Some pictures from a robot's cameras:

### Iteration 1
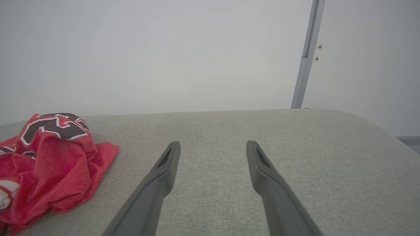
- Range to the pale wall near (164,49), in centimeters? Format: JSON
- {"result_cm": 48.4}
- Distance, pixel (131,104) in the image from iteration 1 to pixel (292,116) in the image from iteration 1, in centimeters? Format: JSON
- {"result_cm": 51.2}

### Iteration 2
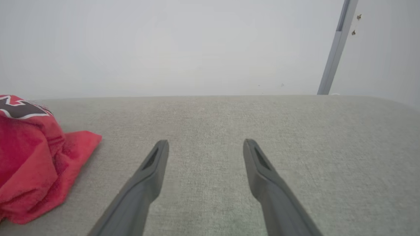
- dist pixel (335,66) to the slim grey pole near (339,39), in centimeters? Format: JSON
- {"result_cm": 7.5}

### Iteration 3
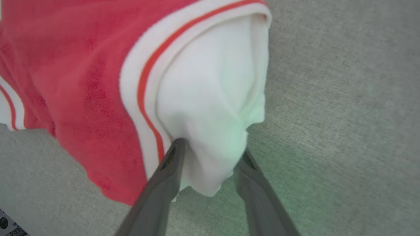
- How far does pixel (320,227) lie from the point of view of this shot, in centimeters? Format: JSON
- {"result_cm": 11.5}
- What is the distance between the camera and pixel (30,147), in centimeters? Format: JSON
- {"result_cm": 14.1}
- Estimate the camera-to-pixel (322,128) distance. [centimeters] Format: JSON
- {"result_cm": 11.7}
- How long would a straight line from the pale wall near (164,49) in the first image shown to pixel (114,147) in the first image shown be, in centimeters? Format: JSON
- {"result_cm": 33.7}
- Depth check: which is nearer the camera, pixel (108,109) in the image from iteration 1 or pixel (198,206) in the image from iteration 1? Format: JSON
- {"result": "pixel (198,206) in the image from iteration 1"}
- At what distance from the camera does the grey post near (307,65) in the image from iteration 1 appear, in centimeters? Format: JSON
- {"result_cm": 55.0}
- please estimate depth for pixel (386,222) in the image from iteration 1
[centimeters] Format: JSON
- {"result_cm": 16.0}
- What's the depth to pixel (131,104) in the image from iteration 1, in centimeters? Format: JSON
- {"result_cm": 57.6}
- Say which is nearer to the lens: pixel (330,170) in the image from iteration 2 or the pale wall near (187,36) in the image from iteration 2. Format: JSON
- {"result": "pixel (330,170) in the image from iteration 2"}
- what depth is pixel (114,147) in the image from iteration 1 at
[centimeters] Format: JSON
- {"result_cm": 26.2}
